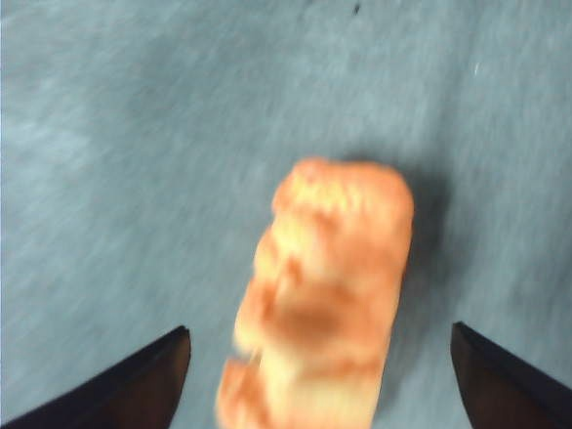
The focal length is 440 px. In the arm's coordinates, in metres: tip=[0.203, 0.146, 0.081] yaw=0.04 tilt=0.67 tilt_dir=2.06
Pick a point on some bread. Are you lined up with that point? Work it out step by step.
Bread: pixel (296, 406)
Going straight down, the gripper lands at: (345, 338)
Gap right in the image ≈ -0.017 m
Gap up in the image ≈ -0.021 m
Image right, in the arm's axes = (cos(yaw), sin(yaw)) = (cos(0.04), sin(0.04)) = (0.999, 0.040)
Image up, in the arm's axes = (-sin(yaw), cos(yaw)) = (-0.040, 0.999)
Move = gap right × image right + gap up × image up = -0.017 × (0.999, 0.040) + (-0.021) × (-0.040, 0.999) = (-0.016, -0.022) m
Target = tip + move = (0.203, 0.146) + (-0.016, -0.022) = (0.187, 0.124) m
Length of the move = √((-0.016)² + (-0.022)²) = 0.027 m
Lined up (within 0.02 m)? 0.027 ≥ 0.02, so no
